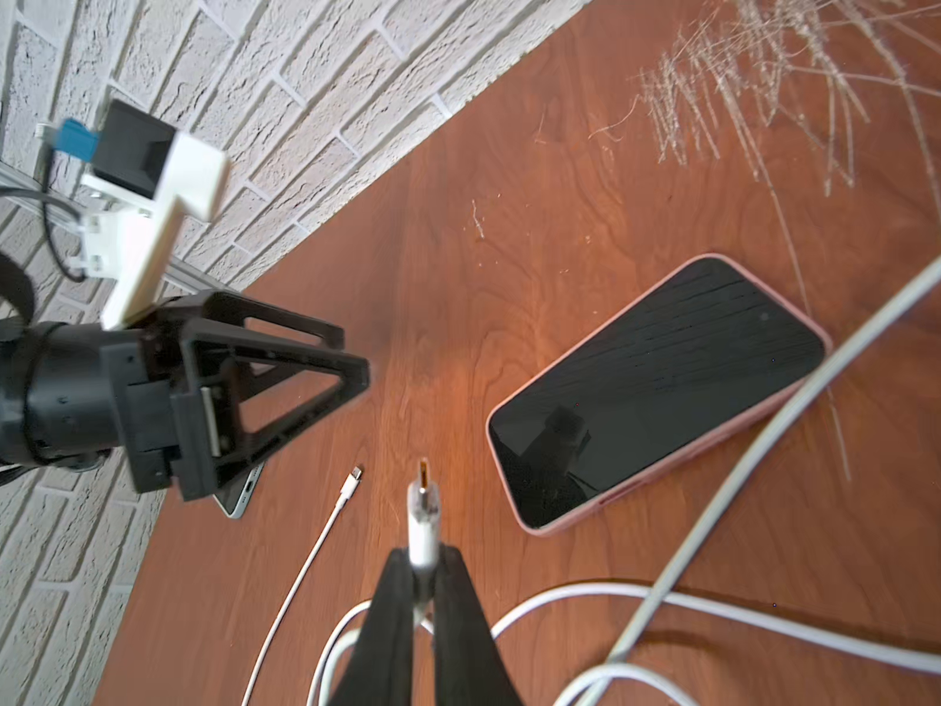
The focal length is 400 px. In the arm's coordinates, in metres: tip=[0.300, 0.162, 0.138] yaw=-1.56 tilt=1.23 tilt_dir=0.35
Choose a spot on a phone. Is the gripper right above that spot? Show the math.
Phone: at (707, 351)
Spot straight below the gripper: (628, 611)
Gap right in the picture ≈ 0.064 m
Gap up in the picture ≈ 0.094 m
Picture right, in the arm's axes = (cos(yaw), sin(yaw)) = (cos(-1.56), sin(-1.56)) = (0.011, -1.000)
Picture up, in the arm's axes = (-sin(yaw), cos(yaw)) = (1.000, 0.011)
Move = gap right × picture right + gap up × picture up = 0.064 × (0.011, -1.000) + 0.094 × (1.000, 0.011) = (0.095, -0.063) m
Target = tip + move = (0.300, 0.162) + (0.095, -0.063) = (0.395, 0.099) m
Length of the move = √(0.095² + (-0.063)²) = 0.114 m
Lined up (within 0.02 m)? 0.114 ≥ 0.02, so no
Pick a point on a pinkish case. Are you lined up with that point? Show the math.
Pinkish case: at (774, 400)
Spot straight below the gripper: (628, 611)
Gap right in the picture ≈ 0.078 m
Gap up in the picture ≈ 0.065 m
Picture right, in the arm's axes = (cos(yaw), sin(yaw)) = (cos(-1.56), sin(-1.56)) = (0.011, -1.000)
Picture up, in the arm's axes = (-sin(yaw), cos(yaw)) = (1.000, 0.011)
Move = gap right × picture right + gap up × picture up = 0.078 × (0.011, -1.000) + 0.065 × (1.000, 0.011) = (0.066, -0.077) m
Target = tip + move = (0.300, 0.162) + (0.066, -0.077) = (0.366, 0.085) m
Length of the move = √(0.066² + (-0.077)²) = 0.101 m
Lined up (within 0.02 m)? 0.101 ≥ 0.02, so no
